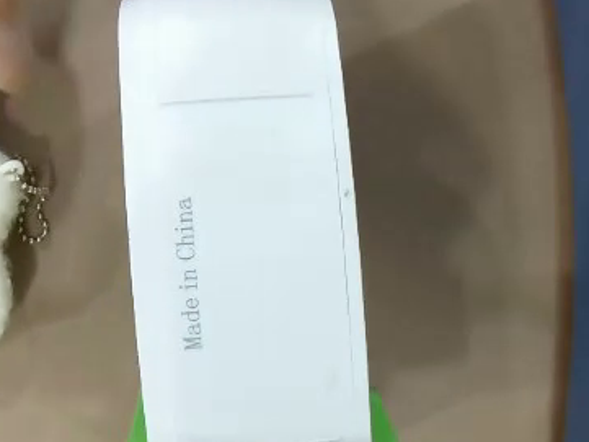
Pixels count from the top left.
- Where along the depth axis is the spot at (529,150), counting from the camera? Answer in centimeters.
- Roughly 20.8 cm
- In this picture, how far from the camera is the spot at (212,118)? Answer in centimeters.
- Roughly 12.1 cm
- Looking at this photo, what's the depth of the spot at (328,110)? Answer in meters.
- Roughly 0.125 m
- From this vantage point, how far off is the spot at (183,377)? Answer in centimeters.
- Roughly 11.5 cm
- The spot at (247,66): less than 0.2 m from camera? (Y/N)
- Y
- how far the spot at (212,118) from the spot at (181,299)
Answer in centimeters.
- Roughly 3.8 cm
